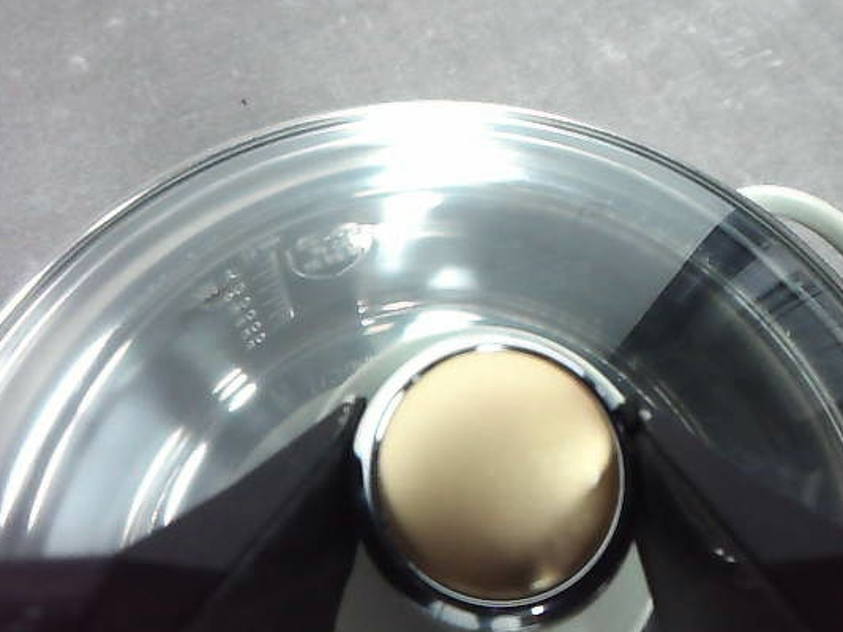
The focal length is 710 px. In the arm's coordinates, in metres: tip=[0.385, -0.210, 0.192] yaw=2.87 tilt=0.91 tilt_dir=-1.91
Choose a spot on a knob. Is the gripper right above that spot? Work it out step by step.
Knob: pixel (496, 471)
Where the gripper would land: (492, 419)
Offset right in the image ≈ -0.001 m
Offset up in the image ≈ -0.015 m
Image right, in the arm's axes = (cos(yaw), sin(yaw)) = (cos(2.87), sin(2.87)) = (-0.963, 0.268)
Image up, in the arm's axes = (-sin(yaw), cos(yaw)) = (-0.268, -0.963)
Move = offset right × image right + offset up × image up = -0.001 × (-0.963, 0.268) + (-0.015) × (-0.268, -0.963) = (0.005, 0.014) m
New position = tip + move = (0.385, -0.210) + (0.005, 0.014) = (0.390, -0.196) m
Length of the move = √(0.005² + 0.014²) = 0.015 m
Lined up (within 0.02 m)? 0.015 < 0.02, so yes
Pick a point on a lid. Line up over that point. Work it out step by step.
Lid: pixel (215, 291)
Where the gripper would land: (492, 419)
Offset right in the image ≈ -0.075 m
Offset up in the image ≈ 0.058 m
Image right, in the arm's axes = (cos(yaw), sin(yaw)) = (cos(2.87), sin(2.87)) = (-0.963, 0.268)
Image up, in the arm's axes = (-sin(yaw), cos(yaw)) = (-0.268, -0.963)
Move = offset right × image right + offset up × image up = -0.075 × (-0.963, 0.268) + 0.058 × (-0.268, -0.963) = (0.057, -0.076) m
New position = tip + move = (0.385, -0.210) + (0.057, -0.076) = (0.442, -0.286) m
Length of the move = √(0.057² + (-0.076)²) = 0.095 m
Lined up already (within 0.02 m)? 0.095 ≥ 0.02, so no
